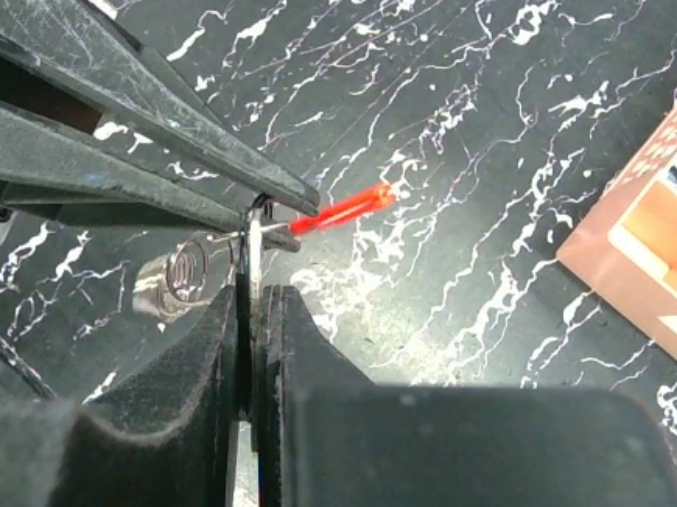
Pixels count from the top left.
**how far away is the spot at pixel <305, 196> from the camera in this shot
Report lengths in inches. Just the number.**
5.8

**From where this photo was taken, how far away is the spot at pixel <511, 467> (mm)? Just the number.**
33

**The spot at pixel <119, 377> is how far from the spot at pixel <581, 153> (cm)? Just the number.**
44.1

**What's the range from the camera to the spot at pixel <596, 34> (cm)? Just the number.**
57.5

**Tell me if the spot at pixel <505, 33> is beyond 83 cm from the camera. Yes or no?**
No

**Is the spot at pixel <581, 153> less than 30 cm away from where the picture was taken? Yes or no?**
No

